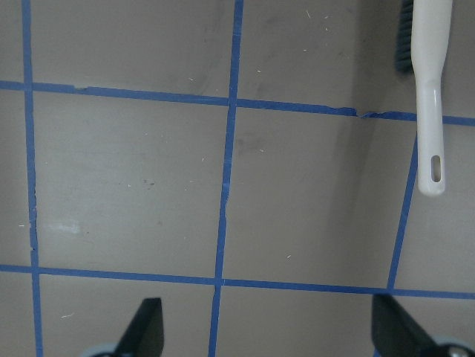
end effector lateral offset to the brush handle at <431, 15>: Right 7 in
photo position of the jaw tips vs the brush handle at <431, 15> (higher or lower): Lower
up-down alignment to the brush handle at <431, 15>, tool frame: Up 8 in
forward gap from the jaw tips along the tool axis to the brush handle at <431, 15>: 9 in
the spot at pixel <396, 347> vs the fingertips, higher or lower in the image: Lower
